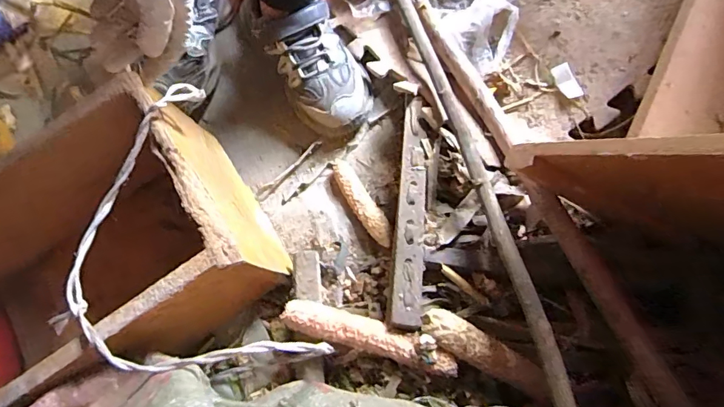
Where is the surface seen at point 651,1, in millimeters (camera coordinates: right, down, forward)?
(364, -255, 583)

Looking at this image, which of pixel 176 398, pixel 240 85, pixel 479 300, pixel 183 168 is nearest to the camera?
pixel 176 398

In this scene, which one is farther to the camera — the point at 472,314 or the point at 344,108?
the point at 344,108

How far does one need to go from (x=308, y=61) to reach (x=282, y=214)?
7.88 inches

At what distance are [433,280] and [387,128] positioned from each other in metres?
0.233

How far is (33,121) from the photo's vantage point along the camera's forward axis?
68.2 centimetres

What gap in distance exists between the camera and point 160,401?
30.3cm

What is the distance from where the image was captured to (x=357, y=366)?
47.8cm

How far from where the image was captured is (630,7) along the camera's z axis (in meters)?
0.579

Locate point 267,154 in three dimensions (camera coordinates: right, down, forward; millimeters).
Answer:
(-131, -68, 641)

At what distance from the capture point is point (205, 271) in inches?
15.08

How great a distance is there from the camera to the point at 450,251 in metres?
0.493

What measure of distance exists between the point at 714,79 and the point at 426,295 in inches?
15.63

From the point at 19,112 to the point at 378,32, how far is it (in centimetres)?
53.5

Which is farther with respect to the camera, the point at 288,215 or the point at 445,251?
the point at 288,215

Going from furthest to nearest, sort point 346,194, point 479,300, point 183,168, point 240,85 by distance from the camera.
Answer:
1. point 240,85
2. point 346,194
3. point 479,300
4. point 183,168

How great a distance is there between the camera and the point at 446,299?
0.489m

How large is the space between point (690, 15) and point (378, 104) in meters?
0.357

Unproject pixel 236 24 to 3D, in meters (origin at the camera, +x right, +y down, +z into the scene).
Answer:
(-0.184, -0.264, 0.682)

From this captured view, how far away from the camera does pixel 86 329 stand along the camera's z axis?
0.379 m

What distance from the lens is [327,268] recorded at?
536mm

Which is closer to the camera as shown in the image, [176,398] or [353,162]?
[176,398]

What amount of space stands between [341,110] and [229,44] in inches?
8.73
